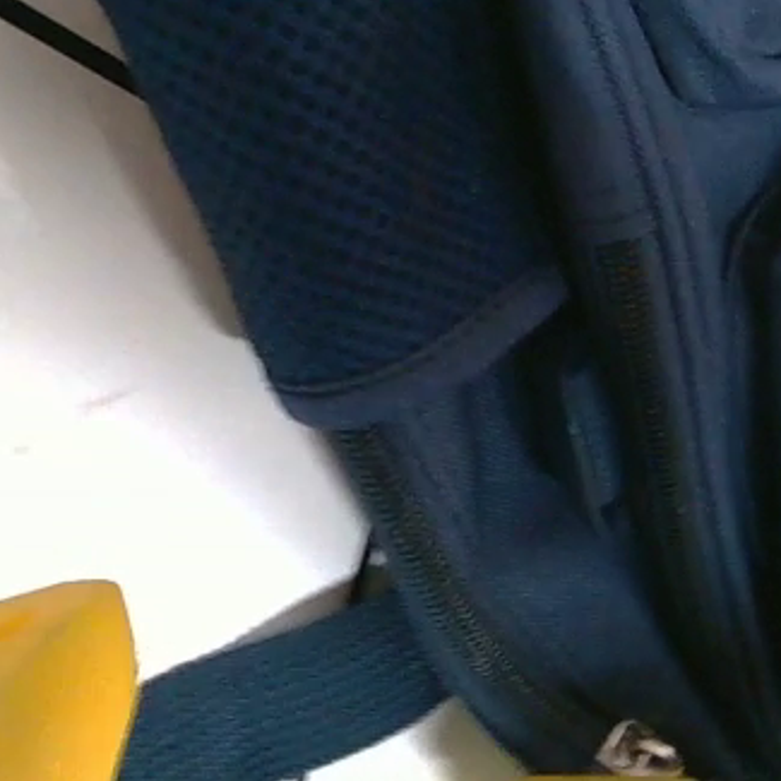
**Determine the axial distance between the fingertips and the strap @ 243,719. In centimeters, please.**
3.6 centimeters

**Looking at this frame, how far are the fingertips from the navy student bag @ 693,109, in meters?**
0.089 meters

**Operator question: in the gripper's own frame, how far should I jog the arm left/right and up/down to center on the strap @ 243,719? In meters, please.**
left 0.038 meters and down 0.058 meters

